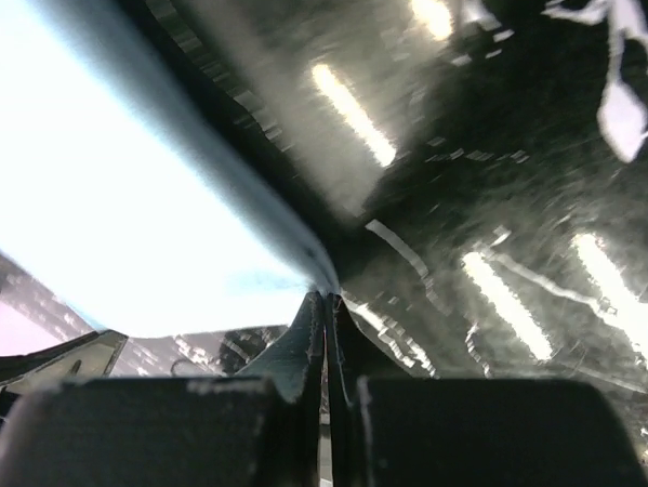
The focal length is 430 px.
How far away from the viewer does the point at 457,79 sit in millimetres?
84

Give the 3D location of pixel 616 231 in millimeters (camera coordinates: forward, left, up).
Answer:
(92, -65, 3)

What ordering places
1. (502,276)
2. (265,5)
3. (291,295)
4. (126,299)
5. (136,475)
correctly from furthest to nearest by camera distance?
(126,299)
(291,295)
(502,276)
(265,5)
(136,475)

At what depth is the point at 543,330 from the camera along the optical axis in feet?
0.42

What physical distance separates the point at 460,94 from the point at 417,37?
0.047 ft

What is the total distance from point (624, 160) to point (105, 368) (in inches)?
13.96

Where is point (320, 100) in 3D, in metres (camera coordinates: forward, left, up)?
(0.104, 0.001, 0.035)

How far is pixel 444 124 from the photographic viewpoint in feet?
0.30

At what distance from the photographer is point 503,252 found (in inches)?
4.40

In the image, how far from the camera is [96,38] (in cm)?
11.2

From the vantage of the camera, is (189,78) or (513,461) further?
(189,78)

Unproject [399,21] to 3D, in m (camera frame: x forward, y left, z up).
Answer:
(0.082, -0.015, 0.043)

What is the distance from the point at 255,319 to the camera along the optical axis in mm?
198

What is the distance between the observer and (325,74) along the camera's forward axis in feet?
0.32

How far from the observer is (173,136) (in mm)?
128

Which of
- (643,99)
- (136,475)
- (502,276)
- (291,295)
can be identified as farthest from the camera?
(291,295)

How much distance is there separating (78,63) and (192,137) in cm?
3.6

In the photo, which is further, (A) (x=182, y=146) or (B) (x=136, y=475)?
(A) (x=182, y=146)

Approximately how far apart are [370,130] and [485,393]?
8.1 cm

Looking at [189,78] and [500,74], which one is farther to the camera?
[189,78]

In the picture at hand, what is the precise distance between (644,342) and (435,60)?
9.4 cm

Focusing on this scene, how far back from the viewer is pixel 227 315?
209 mm

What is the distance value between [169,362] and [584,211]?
411 millimetres
